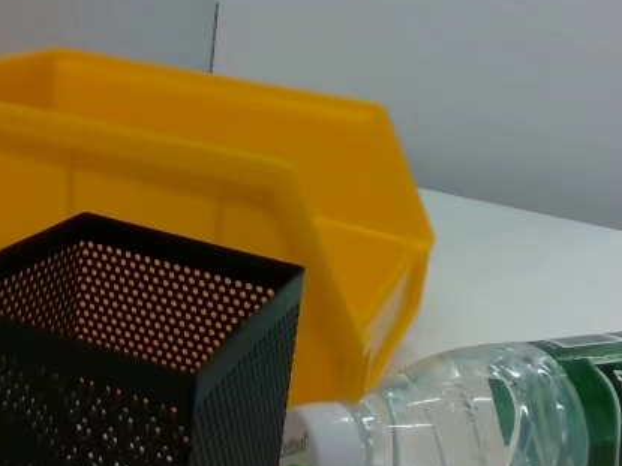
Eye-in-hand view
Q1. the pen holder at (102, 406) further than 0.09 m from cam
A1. yes

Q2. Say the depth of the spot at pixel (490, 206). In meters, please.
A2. approximately 0.745 m

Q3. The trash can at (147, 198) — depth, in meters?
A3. approximately 0.356 m

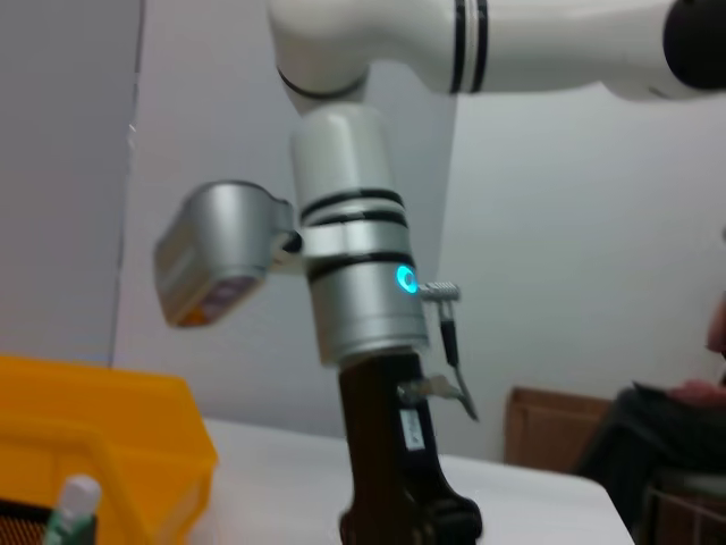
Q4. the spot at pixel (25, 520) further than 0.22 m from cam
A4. yes

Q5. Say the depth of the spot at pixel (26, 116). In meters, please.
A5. approximately 0.660 m

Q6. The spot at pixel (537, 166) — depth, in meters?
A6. approximately 2.570 m

